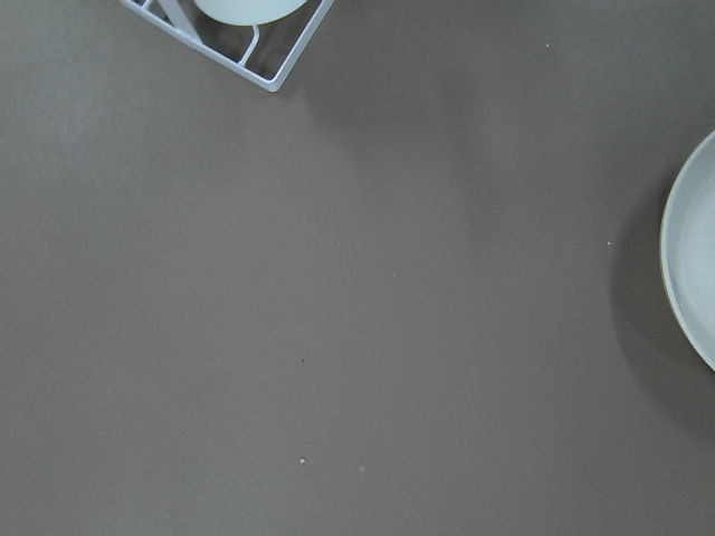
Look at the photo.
the surface at column 438, row 245 camera depth - 33.9 cm.
the surface at column 469, row 462 z distance from camera - 32.3 cm.
estimated depth of the surface at column 415, row 26 - 35.8 cm.
the surface at column 297, row 57 range from camera - 35.6 cm.
range to the surface at column 599, row 501 - 31.8 cm.
the surface at column 305, row 348 camera distance - 33.2 cm.
the surface at column 247, row 362 depth (from camera) - 33.2 cm.
